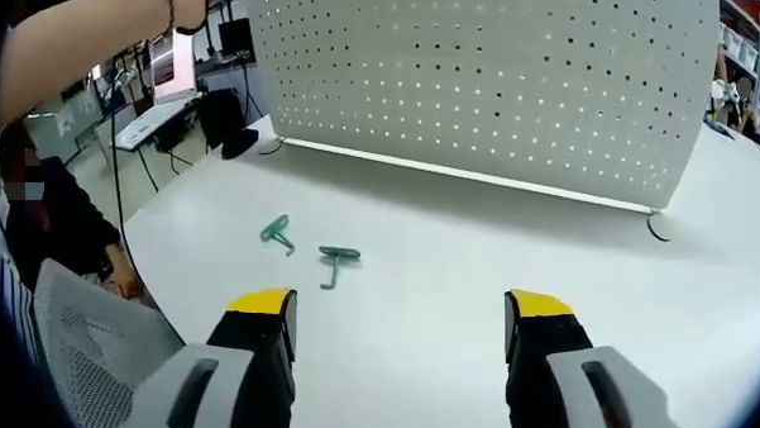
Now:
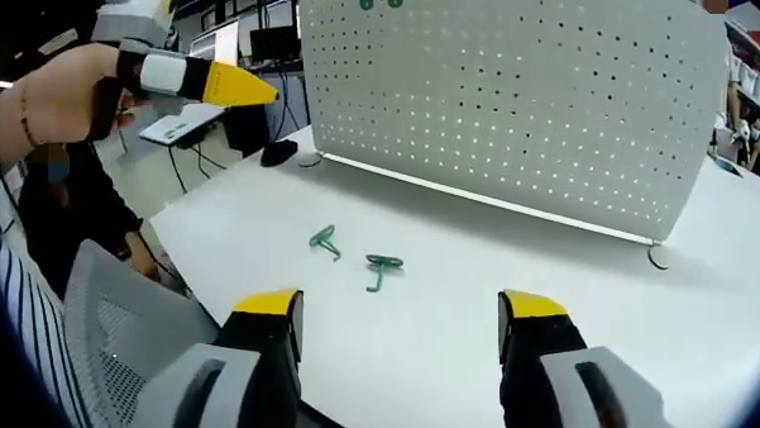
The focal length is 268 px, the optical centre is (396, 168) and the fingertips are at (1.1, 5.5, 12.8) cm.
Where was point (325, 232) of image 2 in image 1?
[278, 223]
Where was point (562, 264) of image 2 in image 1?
[548, 241]
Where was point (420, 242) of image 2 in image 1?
[379, 227]
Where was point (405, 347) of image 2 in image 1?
[364, 353]
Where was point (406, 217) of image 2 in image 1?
[366, 199]
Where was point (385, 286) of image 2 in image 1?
[340, 282]
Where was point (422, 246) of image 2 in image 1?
[384, 231]
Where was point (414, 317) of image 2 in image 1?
[373, 316]
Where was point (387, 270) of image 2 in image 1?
[343, 263]
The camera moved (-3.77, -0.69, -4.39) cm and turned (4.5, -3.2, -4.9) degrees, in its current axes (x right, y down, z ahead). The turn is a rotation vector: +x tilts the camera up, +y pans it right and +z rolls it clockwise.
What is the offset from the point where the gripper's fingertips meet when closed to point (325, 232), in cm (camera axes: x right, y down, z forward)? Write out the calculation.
Same point in image 1: (278, 223)
Lens distortion: too large to triangulate
Estimated depth ≈ 34.2 cm
Right of the camera ≈ -9.5 cm
Down from the camera ≈ 8.6 cm
From the fingertips = (right, down, depth) - fingertips = (-9.5, 8.6, 34.2) - (1.1, 5.5, 12.8) = (-10.6, 3.1, 21.4) cm
Between the fingers? no
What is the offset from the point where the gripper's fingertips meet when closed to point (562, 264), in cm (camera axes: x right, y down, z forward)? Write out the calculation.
Same point in image 1: (548, 241)
Lens distortion: too large to triangulate
Estimated depth ≈ 28.7 cm
Right of the camera ≈ 21.7 cm
Down from the camera ≈ 12.6 cm
From the fingertips = (right, down, depth) - fingertips = (21.7, 12.6, 28.7) - (1.1, 5.5, 12.8) = (20.6, 7.1, 15.9) cm
Between the fingers? no
